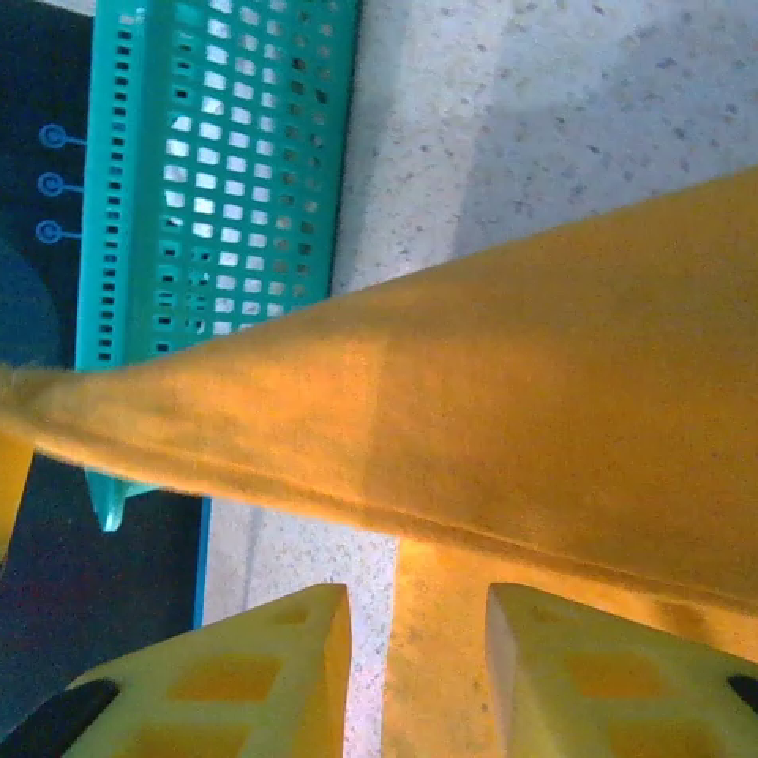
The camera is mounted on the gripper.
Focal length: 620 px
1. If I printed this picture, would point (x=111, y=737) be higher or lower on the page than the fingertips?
lower
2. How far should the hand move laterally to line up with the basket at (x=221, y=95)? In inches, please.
3.2 inches to the left
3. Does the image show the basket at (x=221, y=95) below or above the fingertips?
above
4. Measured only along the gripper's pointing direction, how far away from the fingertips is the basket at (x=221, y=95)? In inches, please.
8.8 inches
